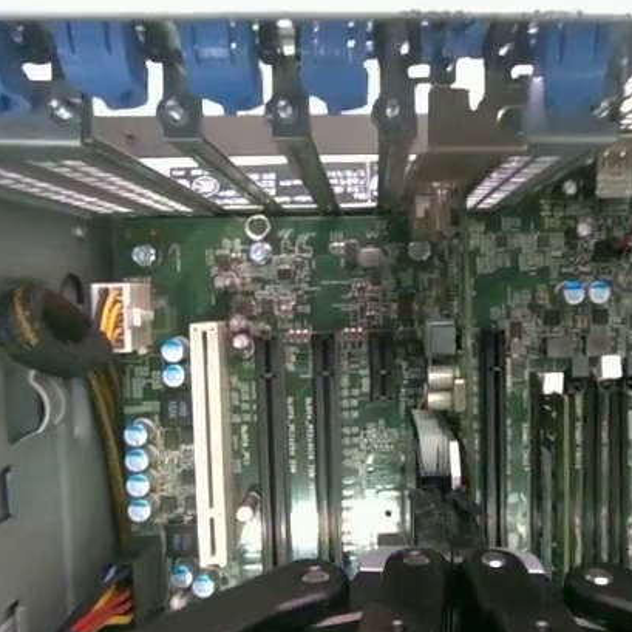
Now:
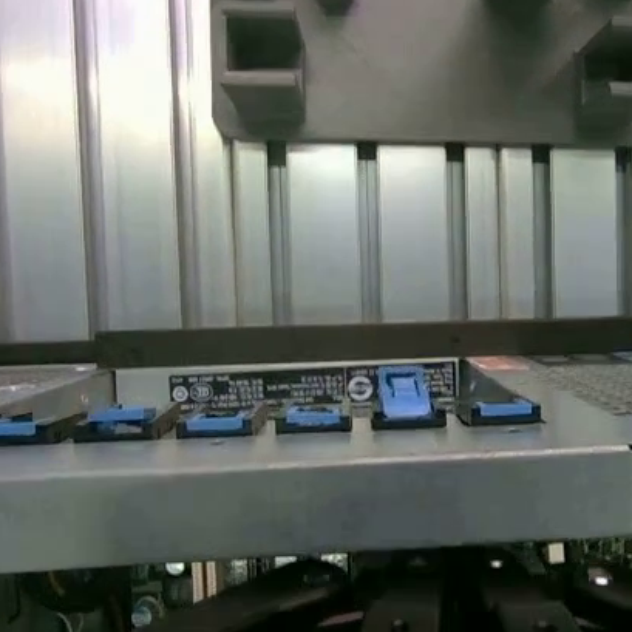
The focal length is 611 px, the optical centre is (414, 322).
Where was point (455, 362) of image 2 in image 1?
hidden
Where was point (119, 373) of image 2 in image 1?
hidden
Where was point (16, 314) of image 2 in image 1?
hidden
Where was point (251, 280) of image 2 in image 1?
hidden
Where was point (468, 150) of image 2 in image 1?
out of view
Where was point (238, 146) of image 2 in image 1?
out of view
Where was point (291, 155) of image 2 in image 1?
out of view
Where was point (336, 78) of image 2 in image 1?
out of view
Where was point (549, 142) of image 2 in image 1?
out of view
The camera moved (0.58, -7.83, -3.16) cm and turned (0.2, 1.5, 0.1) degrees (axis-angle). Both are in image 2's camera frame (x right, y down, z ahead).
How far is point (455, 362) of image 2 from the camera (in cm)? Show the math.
Same point in image 1: hidden, so can't triangulate
Depth by eye ≈ 26.0 cm
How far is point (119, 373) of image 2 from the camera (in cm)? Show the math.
Same point in image 1: hidden, so can't triangulate
Depth by eye ≈ 24.9 cm
